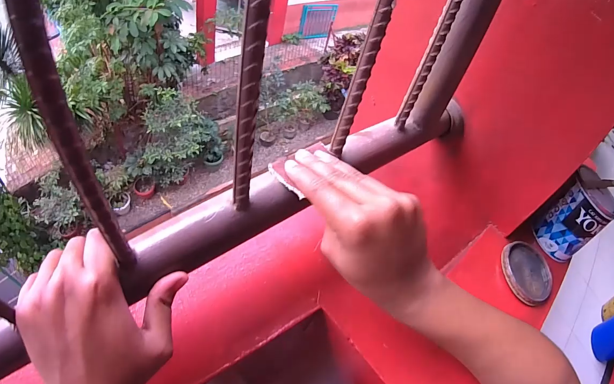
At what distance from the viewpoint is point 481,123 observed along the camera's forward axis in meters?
0.395

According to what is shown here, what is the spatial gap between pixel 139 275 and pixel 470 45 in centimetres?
35.9

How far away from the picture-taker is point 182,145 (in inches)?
188.14

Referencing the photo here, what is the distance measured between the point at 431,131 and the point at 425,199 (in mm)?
177

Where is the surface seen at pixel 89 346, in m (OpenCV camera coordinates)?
(-0.135, 0.092, 0.155)

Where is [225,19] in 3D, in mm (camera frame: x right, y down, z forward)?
(-1238, -2745, 4592)

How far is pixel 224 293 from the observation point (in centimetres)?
30.3

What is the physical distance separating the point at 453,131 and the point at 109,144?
19.049 feet

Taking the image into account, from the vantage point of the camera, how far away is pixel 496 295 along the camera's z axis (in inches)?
14.70

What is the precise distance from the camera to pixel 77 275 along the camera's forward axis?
167 millimetres

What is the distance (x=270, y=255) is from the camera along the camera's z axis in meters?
0.340

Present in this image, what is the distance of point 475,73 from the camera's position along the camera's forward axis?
1.223ft

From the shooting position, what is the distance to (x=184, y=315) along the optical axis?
283mm

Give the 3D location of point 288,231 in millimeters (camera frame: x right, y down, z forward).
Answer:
(-20, 43, 364)

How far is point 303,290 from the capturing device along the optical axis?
319 millimetres

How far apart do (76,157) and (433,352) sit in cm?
34.9

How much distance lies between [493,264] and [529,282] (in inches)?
2.37
